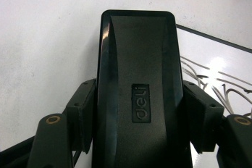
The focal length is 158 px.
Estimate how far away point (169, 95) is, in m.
0.078
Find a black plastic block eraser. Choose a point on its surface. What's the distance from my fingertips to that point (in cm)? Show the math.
Where the fingertips would meet: pixel (136, 91), depth: about 11.4 cm
Black plastic block eraser: pixel (137, 88), depth: about 7.9 cm
Forward = object depth - fingertip depth = 7.9 - 11.4 = -3.5 cm
Right of the fingertips: about -0.2 cm
Down from the fingertips: about -0.4 cm
Straight-line distance = sqrt(forward^2 + right^2 + down^2) = sqrt((-3.5)^2 + (-0.2)^2 + (-0.4)^2) = 3.5 cm
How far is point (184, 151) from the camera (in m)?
0.071
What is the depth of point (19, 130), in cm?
11.4
